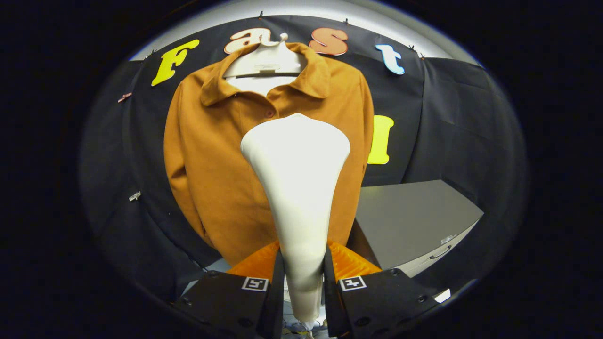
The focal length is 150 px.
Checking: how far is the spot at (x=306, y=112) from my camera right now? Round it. Close to 23 cm.
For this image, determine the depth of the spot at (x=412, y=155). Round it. It's roughly 84 cm from the lens.
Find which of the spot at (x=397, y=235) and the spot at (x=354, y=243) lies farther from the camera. The farther one is the spot at (x=354, y=243).
